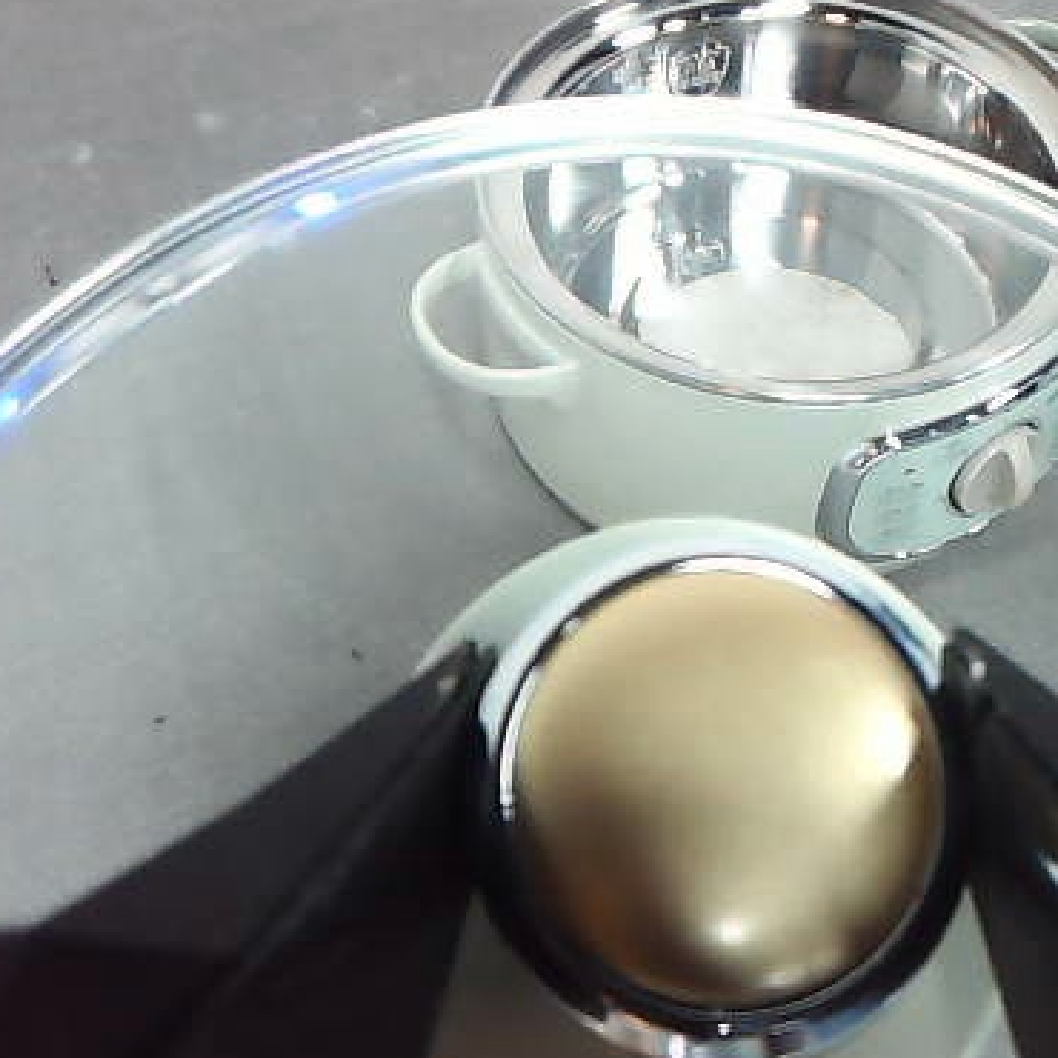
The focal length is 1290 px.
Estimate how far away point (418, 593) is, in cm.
51.3
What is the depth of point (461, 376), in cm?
43.2
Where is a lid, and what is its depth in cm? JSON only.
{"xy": [195, 521], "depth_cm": 52.9}
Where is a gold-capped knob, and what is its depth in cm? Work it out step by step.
Position in the image: (730, 759)
Opposite edges: (729, 564), (729, 1007)
Size in pixels = 1007 - 564 = 443 px
True size ~ 3.5 cm
Distance = focal length * true size / size in pixels = 1290 * 3.5 / 443 = 10.2 cm
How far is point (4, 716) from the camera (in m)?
0.475
